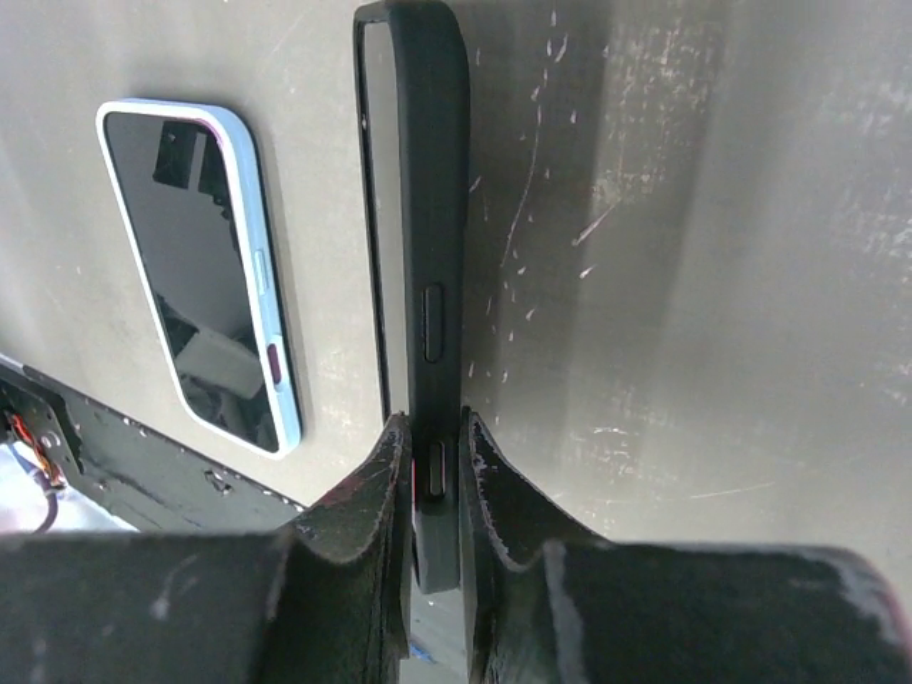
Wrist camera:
To spot the blue phone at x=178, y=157 near the beginning of an edge-to-edge sweep of the photo, should the sweep begin at the left or right edge? Return JSON.
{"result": "left"}
Suppose the image were accidentally flipped top-to-bottom. On which side of centre would the blue phone then be, left or right? Return JSON.
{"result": "left"}
